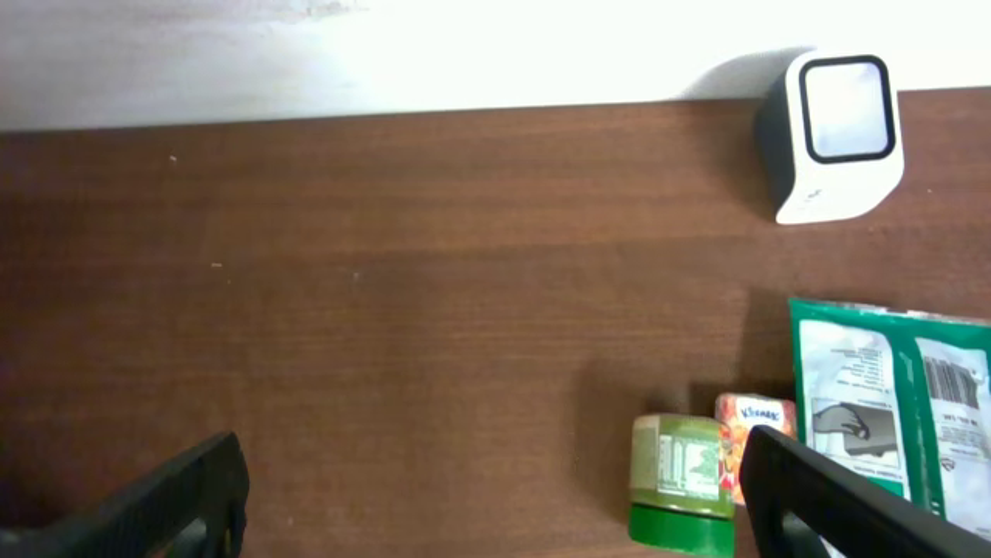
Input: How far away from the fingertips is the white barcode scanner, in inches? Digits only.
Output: 17.0
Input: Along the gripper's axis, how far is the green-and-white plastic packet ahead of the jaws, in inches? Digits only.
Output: 8.1
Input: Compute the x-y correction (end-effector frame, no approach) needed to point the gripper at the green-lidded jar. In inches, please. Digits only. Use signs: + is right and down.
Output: (4.6, 7.7)
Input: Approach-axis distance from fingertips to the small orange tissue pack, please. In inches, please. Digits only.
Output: 8.7
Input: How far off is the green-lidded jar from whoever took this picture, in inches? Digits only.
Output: 12.3
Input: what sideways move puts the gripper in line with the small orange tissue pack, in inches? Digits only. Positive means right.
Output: 7.3
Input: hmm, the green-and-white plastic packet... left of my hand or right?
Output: right
